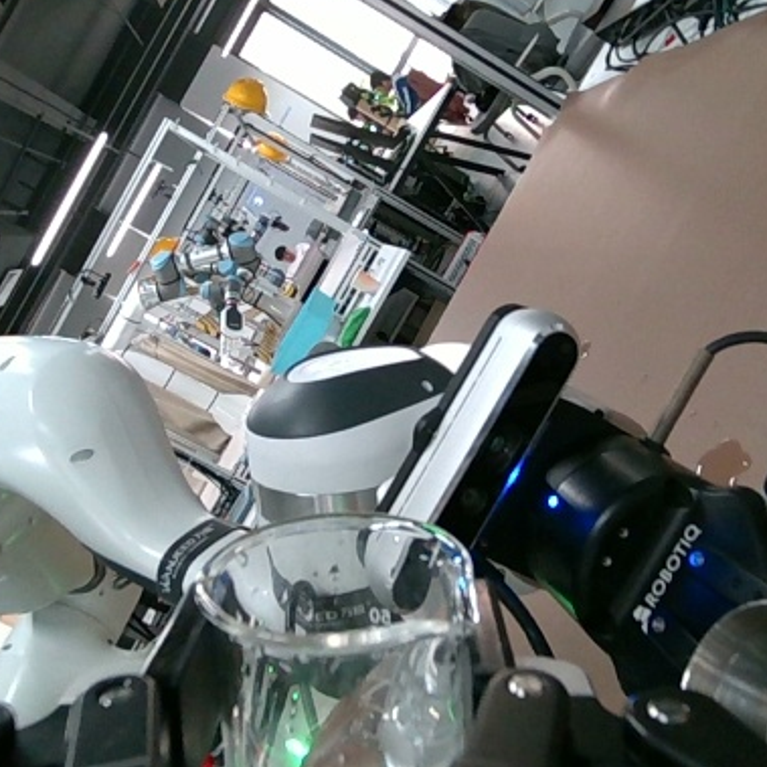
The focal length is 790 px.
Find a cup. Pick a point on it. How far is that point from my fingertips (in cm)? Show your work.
Where the fingertips would meet: pixel (344, 613), depth ≈ 16.4 cm
Cup: pixel (347, 610), depth ≈ 16.2 cm
Ahead = object depth - fingertip depth = 16.2 - 16.4 = -0.2 cm
Right of the fingertips ≈ 0.1 cm
Down from the fingertips ≈ -0.1 cm
Distance = sqrt(ahead^2 + right^2 + down^2) = sqrt((-0.2)^2 + 0.1^2 + (-0.1)^2) = 0.2 cm
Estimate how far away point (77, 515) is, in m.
0.479
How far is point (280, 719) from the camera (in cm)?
13.2
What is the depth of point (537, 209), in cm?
131.3
